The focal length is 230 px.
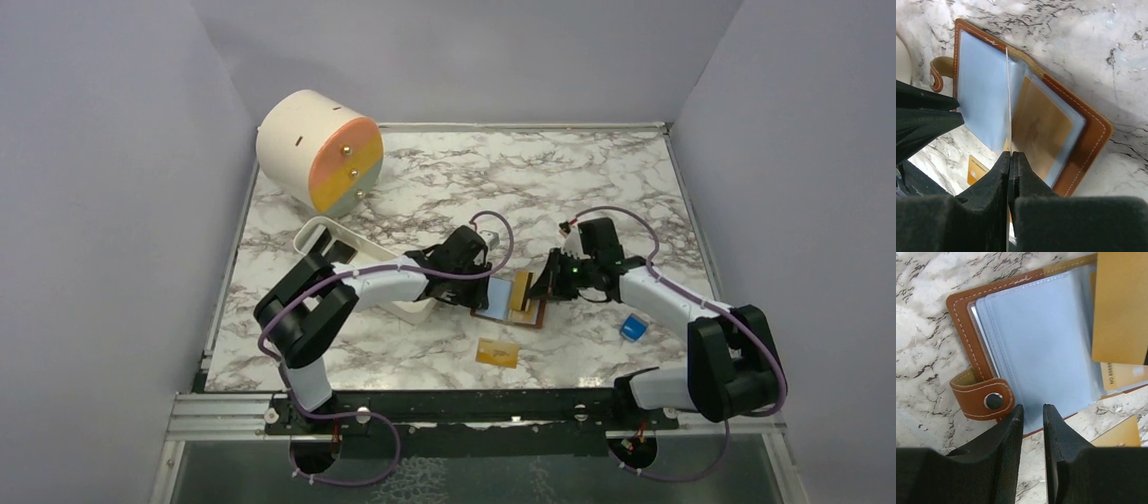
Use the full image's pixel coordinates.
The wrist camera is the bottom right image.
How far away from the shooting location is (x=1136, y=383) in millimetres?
167

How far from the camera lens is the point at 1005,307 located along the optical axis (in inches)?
4.88

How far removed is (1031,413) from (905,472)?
4.74 inches

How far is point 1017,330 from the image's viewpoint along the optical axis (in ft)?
0.428

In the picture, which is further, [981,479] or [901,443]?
[901,443]

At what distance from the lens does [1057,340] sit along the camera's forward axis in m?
0.141

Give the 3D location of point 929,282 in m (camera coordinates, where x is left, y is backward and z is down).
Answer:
(0.047, -0.121, -0.049)

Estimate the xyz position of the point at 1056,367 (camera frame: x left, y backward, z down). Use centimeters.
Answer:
(-2.3, -14.7, -0.7)

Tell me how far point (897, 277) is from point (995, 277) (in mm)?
48

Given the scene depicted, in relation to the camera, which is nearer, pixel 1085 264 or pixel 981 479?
pixel 981 479

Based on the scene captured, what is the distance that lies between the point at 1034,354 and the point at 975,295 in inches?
1.82

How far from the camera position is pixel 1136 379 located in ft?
0.543

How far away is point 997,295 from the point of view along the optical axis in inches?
4.76

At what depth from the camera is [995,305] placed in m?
0.122

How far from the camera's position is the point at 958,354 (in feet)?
0.448

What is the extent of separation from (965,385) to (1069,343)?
2.71 inches

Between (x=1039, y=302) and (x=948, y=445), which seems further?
(x=948, y=445)
